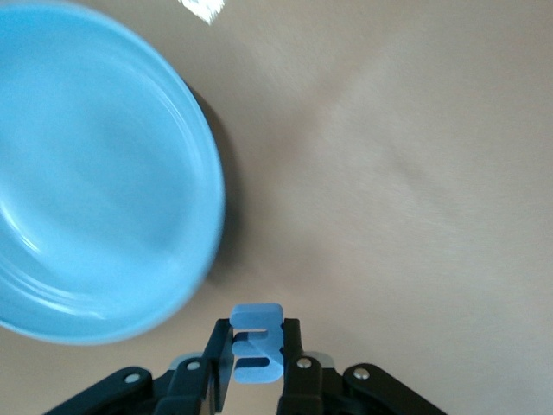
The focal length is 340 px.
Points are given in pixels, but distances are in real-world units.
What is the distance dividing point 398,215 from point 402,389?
5.05 inches

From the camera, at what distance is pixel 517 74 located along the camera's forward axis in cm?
19.2

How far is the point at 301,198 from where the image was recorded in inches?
8.40

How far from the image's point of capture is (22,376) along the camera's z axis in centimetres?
25.2

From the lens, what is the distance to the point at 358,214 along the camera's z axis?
0.21 meters

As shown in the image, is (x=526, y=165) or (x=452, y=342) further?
(x=452, y=342)

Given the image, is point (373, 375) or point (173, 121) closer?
point (373, 375)

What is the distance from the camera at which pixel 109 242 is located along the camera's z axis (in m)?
0.22

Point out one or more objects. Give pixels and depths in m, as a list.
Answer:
- bright blue plate [86, 173]: 0.213 m

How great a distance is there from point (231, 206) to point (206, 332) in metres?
0.09

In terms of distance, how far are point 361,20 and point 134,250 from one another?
200 millimetres

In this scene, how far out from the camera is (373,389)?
101mm

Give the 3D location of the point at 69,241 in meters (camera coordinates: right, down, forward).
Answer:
(-0.141, 0.020, 0.223)

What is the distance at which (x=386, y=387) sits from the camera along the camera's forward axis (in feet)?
0.33

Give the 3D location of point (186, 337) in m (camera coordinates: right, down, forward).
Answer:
(-0.066, 0.090, 0.238)

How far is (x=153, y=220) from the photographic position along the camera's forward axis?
217mm

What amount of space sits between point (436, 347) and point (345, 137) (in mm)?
158
